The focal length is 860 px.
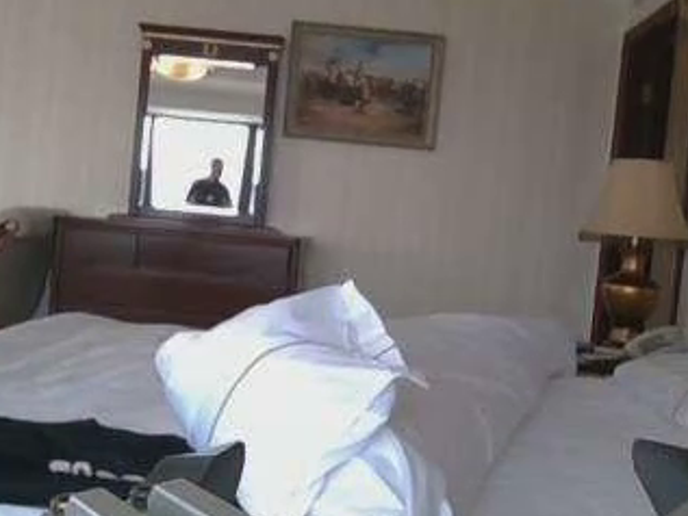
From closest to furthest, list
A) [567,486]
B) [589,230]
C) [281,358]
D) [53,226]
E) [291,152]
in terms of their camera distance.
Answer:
[281,358]
[567,486]
[589,230]
[53,226]
[291,152]

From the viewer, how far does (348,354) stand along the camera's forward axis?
3.340ft

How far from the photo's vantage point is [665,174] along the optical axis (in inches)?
123.25

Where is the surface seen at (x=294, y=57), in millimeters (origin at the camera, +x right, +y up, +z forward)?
(-252, 1037, 4457)

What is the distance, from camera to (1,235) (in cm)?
380.3

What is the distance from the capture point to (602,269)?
434.5 centimetres

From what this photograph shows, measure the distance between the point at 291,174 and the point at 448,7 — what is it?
46.91 inches

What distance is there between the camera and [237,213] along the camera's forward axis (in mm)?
4484

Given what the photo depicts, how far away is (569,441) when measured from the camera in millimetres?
1790

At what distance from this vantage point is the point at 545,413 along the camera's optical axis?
6.694 ft

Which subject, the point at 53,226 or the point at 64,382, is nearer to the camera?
the point at 64,382

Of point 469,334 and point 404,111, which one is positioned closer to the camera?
point 469,334

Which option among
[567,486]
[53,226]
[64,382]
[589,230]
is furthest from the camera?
[53,226]

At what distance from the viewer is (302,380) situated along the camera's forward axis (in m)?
1.012

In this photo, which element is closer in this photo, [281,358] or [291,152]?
[281,358]

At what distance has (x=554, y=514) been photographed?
4.236 ft

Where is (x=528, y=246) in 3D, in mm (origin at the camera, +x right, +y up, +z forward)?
(979, 62, 4481)

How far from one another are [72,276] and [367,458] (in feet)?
10.942

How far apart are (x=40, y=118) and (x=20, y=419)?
3.490 meters

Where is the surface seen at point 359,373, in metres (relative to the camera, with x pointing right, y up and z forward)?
(0.018, -0.130, 0.958)

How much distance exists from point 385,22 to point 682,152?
1.768 m

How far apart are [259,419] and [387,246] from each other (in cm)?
348.3

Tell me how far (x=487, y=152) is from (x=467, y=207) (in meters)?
0.302
